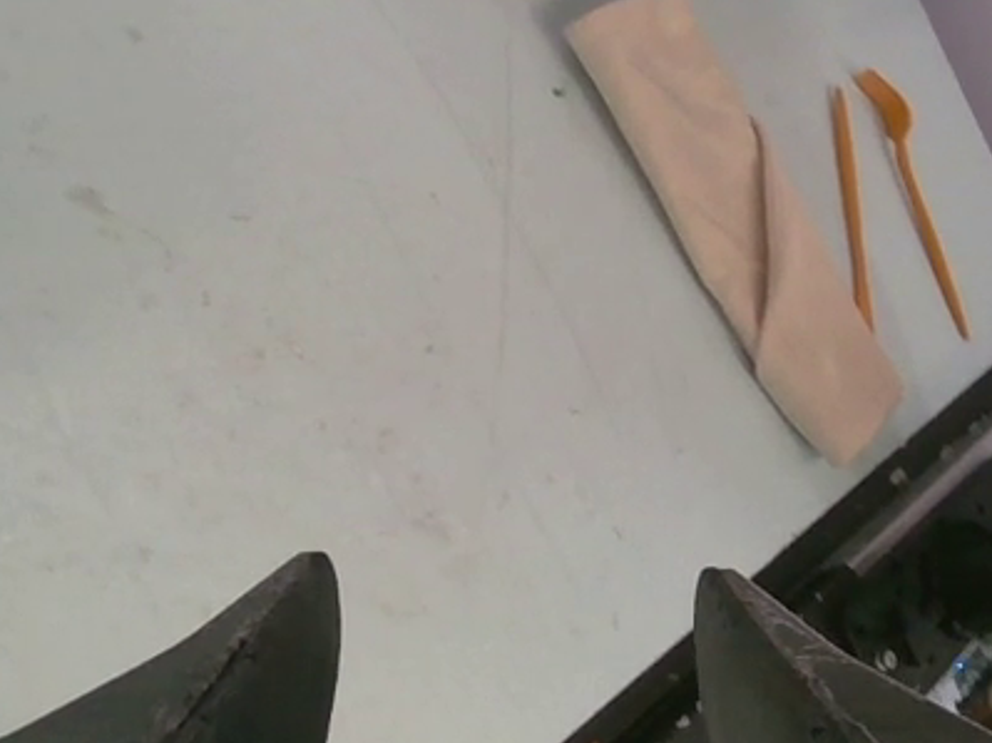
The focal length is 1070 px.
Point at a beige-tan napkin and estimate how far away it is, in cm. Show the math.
Position in the image: (729, 200)
Endpoints: (619, 2), (865, 445)
Size in the image = √((865 - 619)² + (445 - 2)²) = 507 px
Physical size ≈ 25.2 cm
Depth = focal length · physical size / size in the image = 1070 · 25.2 / 507 = 53.2 cm
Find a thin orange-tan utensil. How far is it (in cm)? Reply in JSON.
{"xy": [876, 88], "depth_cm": 65.9}
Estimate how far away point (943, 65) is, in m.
0.727
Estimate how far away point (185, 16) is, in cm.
40.8
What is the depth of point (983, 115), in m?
0.777
